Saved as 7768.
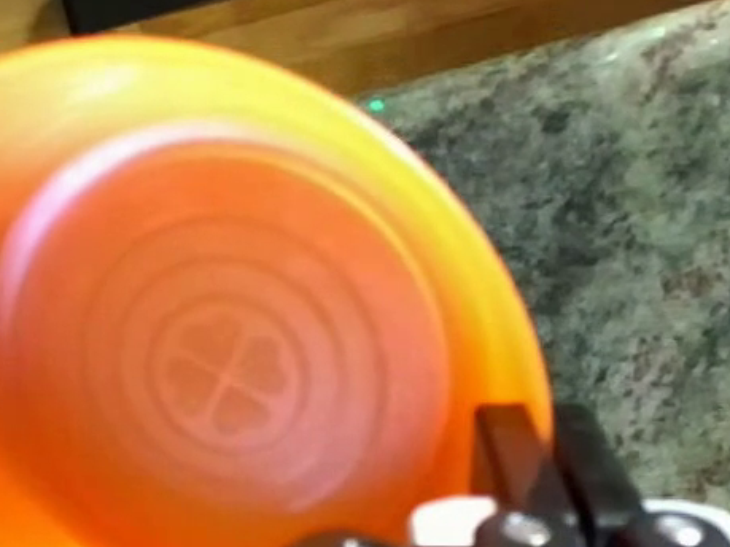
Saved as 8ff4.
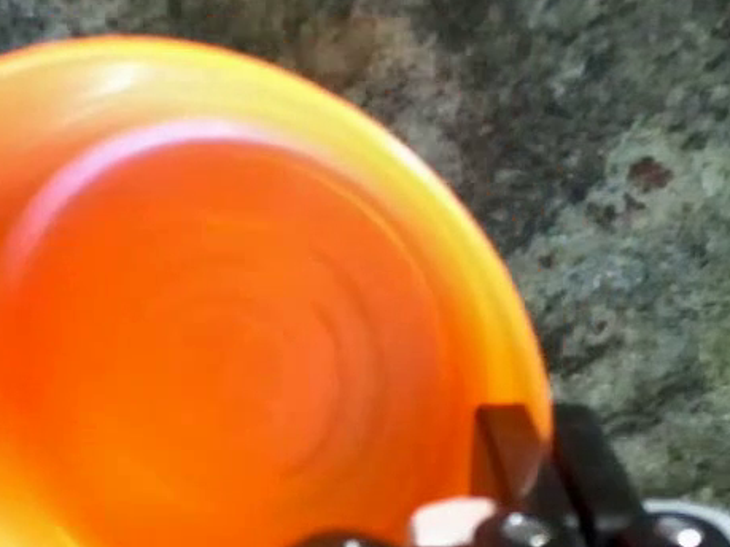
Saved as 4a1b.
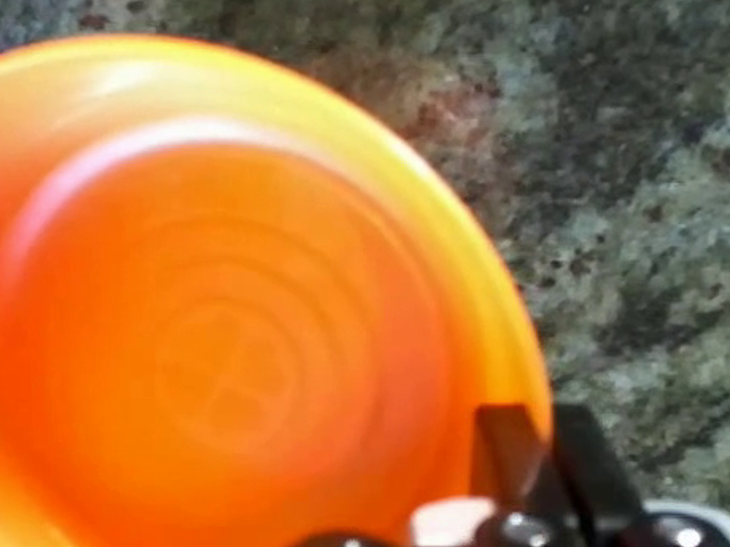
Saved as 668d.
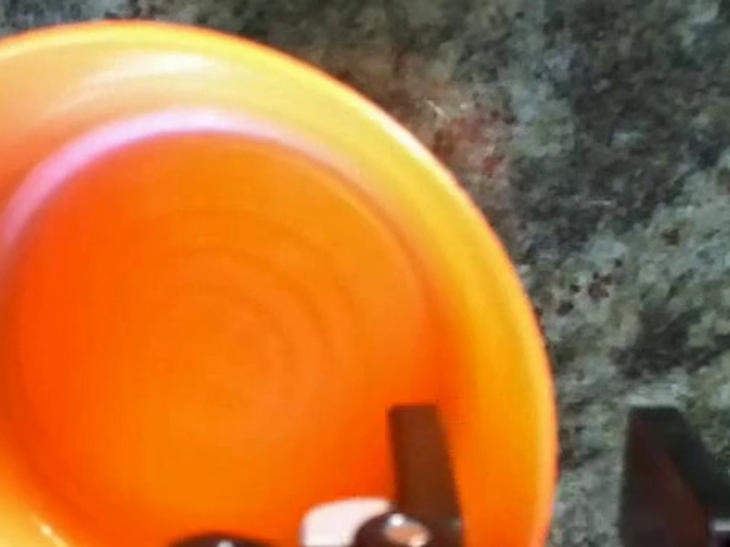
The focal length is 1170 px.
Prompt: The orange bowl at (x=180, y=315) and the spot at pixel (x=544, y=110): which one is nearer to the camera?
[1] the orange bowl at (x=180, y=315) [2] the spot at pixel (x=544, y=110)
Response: [1] the orange bowl at (x=180, y=315)

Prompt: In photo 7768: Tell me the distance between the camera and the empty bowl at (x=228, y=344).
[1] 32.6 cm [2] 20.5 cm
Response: [2] 20.5 cm

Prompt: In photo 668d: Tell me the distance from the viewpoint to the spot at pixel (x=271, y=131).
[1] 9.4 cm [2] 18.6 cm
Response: [2] 18.6 cm

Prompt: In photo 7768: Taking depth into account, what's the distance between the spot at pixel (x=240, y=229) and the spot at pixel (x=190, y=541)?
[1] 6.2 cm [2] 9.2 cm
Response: [1] 6.2 cm

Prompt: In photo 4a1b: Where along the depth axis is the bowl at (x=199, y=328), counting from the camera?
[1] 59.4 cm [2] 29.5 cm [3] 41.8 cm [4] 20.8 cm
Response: [4] 20.8 cm

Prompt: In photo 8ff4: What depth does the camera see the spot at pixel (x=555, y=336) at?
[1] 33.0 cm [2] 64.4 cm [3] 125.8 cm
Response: [1] 33.0 cm

